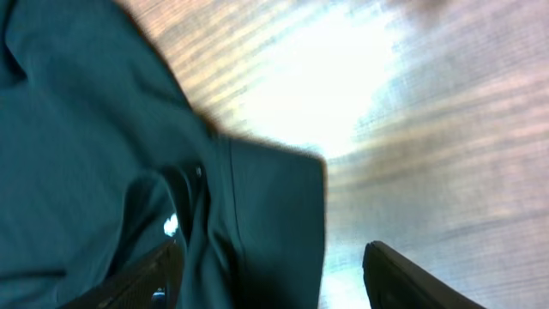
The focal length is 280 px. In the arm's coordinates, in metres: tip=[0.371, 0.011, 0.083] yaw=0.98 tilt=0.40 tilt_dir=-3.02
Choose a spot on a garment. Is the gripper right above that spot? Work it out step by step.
Garment: pixel (99, 123)
Spot straight below the gripper: (310, 189)
Error right in the image: about -0.169 m
Error up in the image: about 0.042 m
Image right, in the arm's axes = (cos(yaw), sin(yaw)) = (cos(0.98), sin(0.98)) = (0.557, 0.830)
Image up, in the arm's axes = (-sin(yaw), cos(yaw)) = (-0.830, 0.557)
Move = error right * image right + error up * image up = -0.169 * (0.557, 0.830) + 0.042 * (-0.830, 0.557) = (-0.129, -0.117) m
Target = tip + move = (0.371, 0.011) + (-0.129, -0.117) = (0.242, -0.106) m
Distance to move = sqrt((-0.129)^2 + (-0.117)^2) = 0.174 m
Lined up (within 0.02 m)? 0.174 >= 0.02, so no
